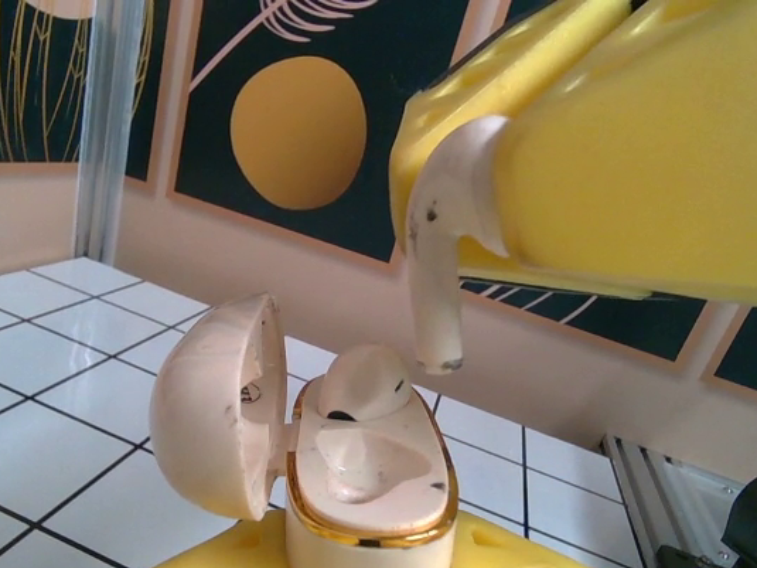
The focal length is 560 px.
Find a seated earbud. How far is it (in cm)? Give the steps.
Location: (364, 380)
Opposite edges: (320, 390), (408, 375)
Size in pixels = √((408 - 320)² + (390 - 375)²) = 89 px
Physical size ≈ 1.4 cm
Depth = focal length · physical size / size in pixels = 560 · 1.4 / 89 = 8.8 cm
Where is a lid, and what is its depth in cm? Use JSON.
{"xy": [215, 404], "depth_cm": 6.6}
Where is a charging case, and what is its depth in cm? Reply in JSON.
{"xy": [371, 547], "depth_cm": 6.2}
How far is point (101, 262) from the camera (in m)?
0.80
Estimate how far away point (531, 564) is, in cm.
7.1
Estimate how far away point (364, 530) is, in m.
0.06
